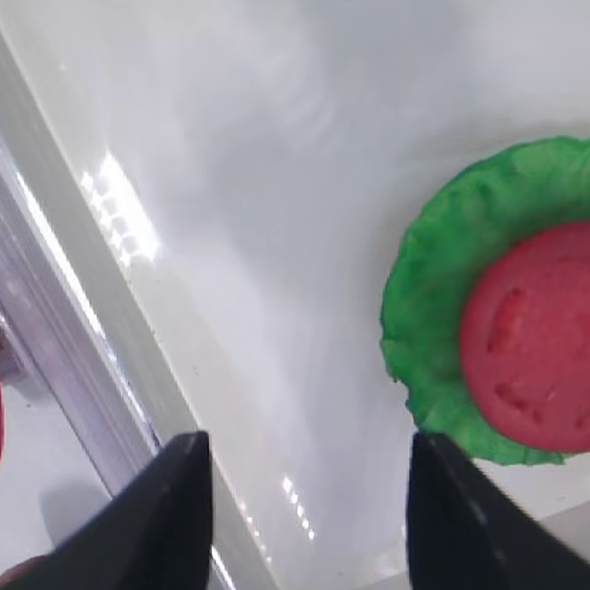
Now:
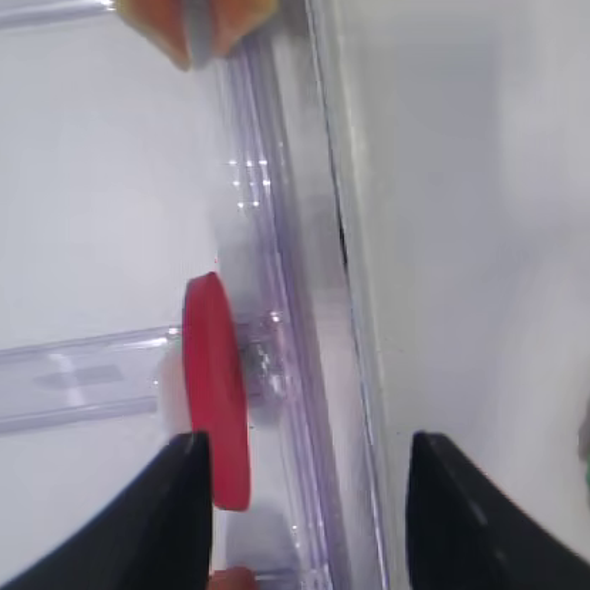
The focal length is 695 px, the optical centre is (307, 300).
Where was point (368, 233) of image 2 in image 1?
[68, 161]
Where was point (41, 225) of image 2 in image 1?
out of view
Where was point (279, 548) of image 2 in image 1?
hidden
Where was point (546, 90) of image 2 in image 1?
out of view
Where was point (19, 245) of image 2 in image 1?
out of view
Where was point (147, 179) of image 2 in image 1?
out of view
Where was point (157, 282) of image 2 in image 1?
out of view
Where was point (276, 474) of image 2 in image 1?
[70, 448]
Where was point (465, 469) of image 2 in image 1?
on the gripper
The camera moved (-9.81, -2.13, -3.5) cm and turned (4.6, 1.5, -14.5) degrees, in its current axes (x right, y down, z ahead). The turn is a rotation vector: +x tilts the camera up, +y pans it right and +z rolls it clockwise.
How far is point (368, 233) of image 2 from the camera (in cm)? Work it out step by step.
Same point in image 1: (68, 161)
Lens distortion: small
With the camera's turn undone = (68, 161) rotated by (-4.6, -1.5, 14.5) degrees = (87, 160)
Disparity in x = 87 − 368 = -281 px
Pixels from centre = 87 − 307 = -220 px
Depth = (focal length × move right − pixels from centre × move ahead) / disparity = (695 × (-9.81) − (-220) × (-3.5)) / (-281) = (-6817.95 − 770) / (-281) = -7587.95 / (-281) = 27.0 cm
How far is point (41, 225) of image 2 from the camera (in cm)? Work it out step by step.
Same point in image 1: out of view, so can't triangulate
Depth ≈ 26.8 cm
